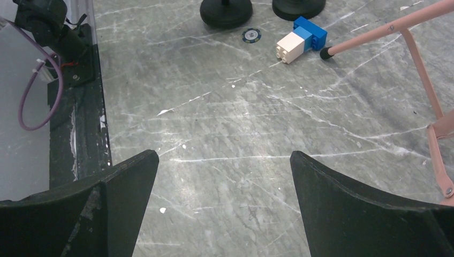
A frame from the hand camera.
Operator: If you want to line up with the pink tripod, is it a left or a right move?
Robot: Right.
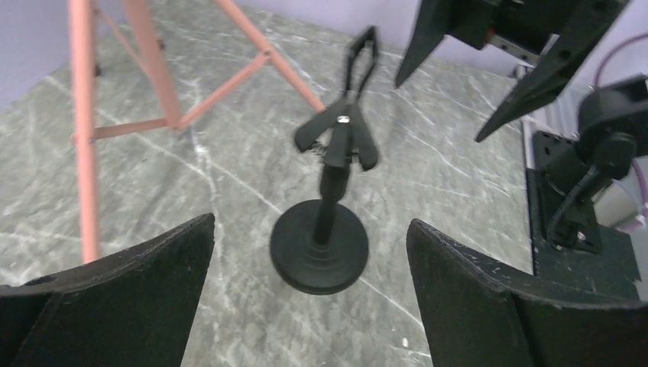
Operator: If you want to line up with the black clip at (341, 118), is it a left or a right move?
Robot: Right.
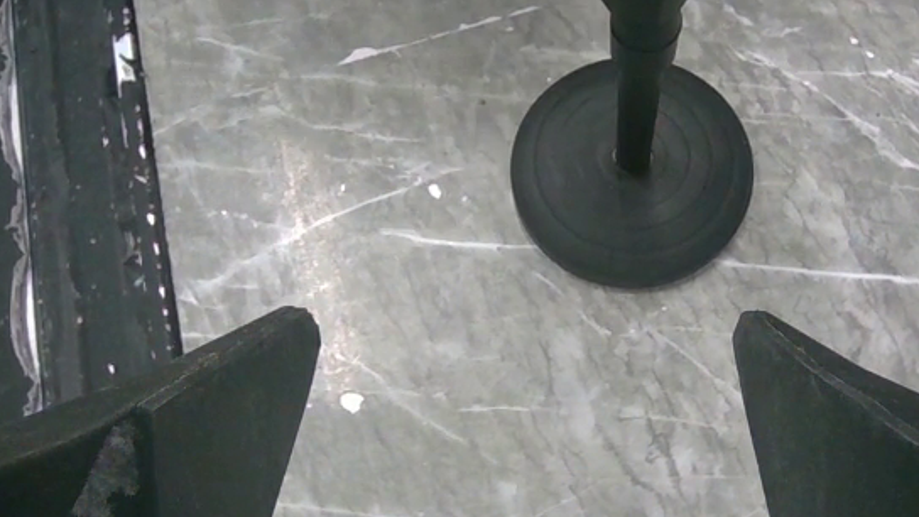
Operator: If you want to line up with the black round-based desk stand at (630, 230), is it a left or a right move?
Robot: Right.
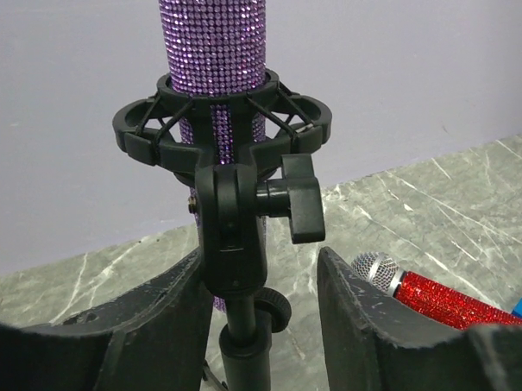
Operator: If you want to line up with the red microphone, is it a left or a right move?
Robot: Right.
